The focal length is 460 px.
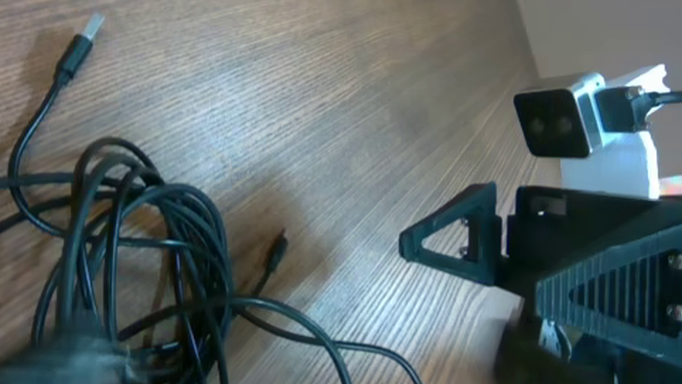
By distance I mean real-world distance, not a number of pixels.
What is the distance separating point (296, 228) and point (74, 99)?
0.145 m

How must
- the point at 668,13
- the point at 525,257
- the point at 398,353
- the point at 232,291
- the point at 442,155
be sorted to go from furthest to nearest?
the point at 668,13 > the point at 442,155 > the point at 398,353 > the point at 525,257 > the point at 232,291

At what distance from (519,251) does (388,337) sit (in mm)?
117

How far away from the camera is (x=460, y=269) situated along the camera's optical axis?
0.287 m

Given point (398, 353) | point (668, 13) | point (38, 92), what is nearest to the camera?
point (38, 92)

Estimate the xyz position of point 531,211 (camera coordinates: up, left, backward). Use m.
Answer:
(-0.012, -0.115, -0.290)

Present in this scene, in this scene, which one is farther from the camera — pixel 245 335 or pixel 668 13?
pixel 668 13

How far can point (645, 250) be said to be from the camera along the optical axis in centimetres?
18.9

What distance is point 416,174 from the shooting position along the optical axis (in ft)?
1.378

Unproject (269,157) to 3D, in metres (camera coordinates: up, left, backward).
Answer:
(0.021, 0.043, -0.274)

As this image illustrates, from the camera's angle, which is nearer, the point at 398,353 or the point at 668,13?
the point at 398,353

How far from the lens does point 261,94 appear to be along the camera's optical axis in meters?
0.275

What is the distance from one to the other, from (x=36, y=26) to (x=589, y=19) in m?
0.837

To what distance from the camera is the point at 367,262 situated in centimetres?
34.0

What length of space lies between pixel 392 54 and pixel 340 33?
0.257 ft

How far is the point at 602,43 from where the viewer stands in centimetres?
79.0

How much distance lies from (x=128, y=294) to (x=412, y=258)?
0.520 ft

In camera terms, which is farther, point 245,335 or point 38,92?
point 245,335

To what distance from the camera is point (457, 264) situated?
286 mm

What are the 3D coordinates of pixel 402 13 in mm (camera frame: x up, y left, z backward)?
(174, -59, -448)

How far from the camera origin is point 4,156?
161 millimetres

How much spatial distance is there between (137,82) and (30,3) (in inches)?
2.10

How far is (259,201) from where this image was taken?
26.2cm
